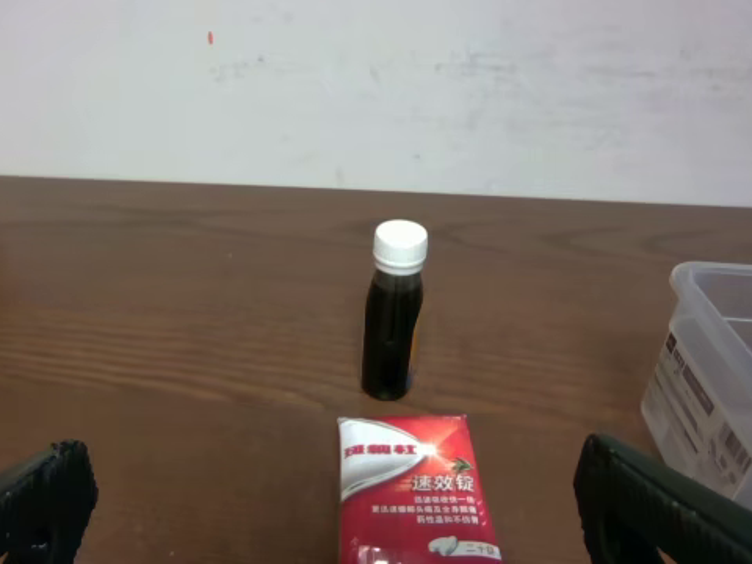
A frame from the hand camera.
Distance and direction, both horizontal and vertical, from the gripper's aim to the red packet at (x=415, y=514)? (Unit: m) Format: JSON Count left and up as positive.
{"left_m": -0.041, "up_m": -0.119}
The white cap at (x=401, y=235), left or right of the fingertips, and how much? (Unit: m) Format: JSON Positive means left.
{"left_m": -0.043}
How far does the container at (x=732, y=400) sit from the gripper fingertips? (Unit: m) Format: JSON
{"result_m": 0.230}
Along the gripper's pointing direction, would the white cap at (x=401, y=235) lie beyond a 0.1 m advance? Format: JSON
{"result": true}
